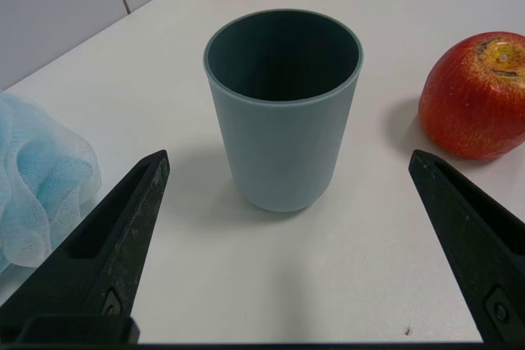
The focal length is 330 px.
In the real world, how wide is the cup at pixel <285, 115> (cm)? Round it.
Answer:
6 cm.
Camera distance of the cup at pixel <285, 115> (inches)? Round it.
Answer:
5 in.
